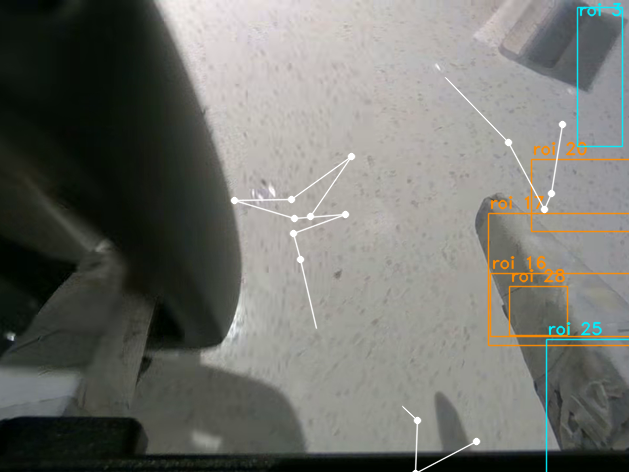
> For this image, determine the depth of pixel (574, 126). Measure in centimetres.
30.6 cm
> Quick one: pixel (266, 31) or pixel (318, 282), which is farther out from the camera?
pixel (266, 31)
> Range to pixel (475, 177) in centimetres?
27.9 cm
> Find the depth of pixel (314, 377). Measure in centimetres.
21.5 cm
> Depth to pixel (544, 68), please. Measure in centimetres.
32.8 cm
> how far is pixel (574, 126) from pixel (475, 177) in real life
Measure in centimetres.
9.3 cm
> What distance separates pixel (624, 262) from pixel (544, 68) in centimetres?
15.8 cm
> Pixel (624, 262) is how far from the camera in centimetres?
26.3 cm
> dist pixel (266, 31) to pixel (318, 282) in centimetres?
20.1 cm
